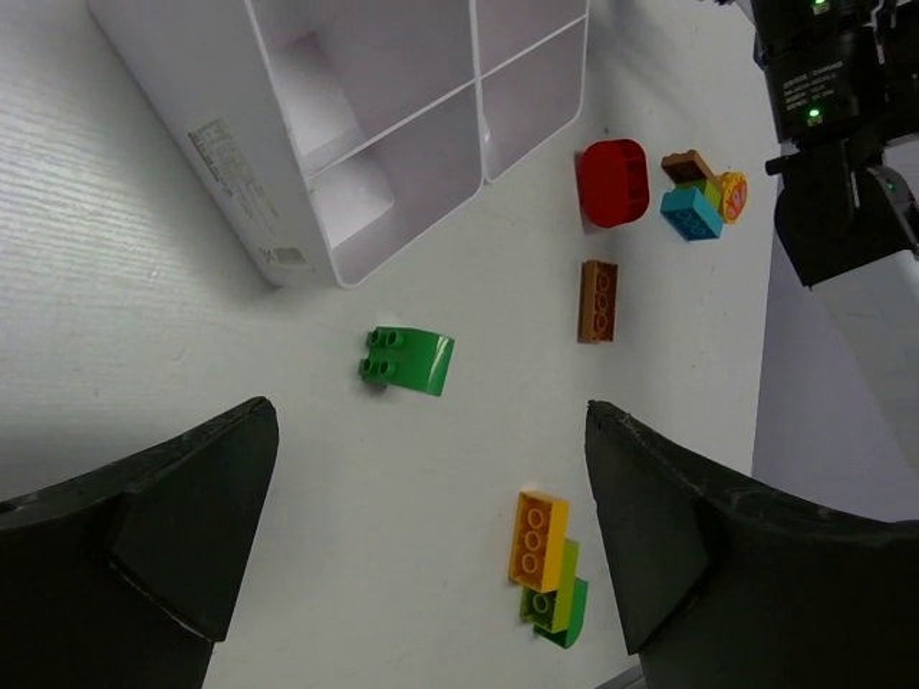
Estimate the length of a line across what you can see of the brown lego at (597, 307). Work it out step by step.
Actual size ≈ 6.3 cm
Edge pixels: (596, 341), (600, 262)
Apparent size = √((600 − 596)² + (341 − 262)²) = 79 px
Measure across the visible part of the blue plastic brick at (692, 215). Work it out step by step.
Actual size ≈ 3.9 cm
Edge pixels: (676, 230), (708, 201)
Apparent size = √((708 − 676)² + (230 − 201)²) = 43 px
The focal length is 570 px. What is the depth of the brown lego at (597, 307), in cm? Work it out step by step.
Depth = focal length × actual size ÷ apparent size = 570 × 6.3 ÷ 79 = 45.5 cm
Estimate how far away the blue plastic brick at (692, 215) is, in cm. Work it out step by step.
Depth = focal length × actual size ÷ apparent size = 570 × 3.9 ÷ 43 = 51.7 cm
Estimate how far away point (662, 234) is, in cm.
52.9
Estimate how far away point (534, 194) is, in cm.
40.4
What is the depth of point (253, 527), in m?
0.133
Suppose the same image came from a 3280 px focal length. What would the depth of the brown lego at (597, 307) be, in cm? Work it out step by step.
Depth = focal length × actual size ÷ apparent size = 3280 × 6.3 ÷ 79 = 261.6 cm
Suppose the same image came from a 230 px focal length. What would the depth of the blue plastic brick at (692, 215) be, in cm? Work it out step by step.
Depth = focal length × actual size ÷ apparent size = 230 × 3.9 ÷ 43 = 20.9 cm
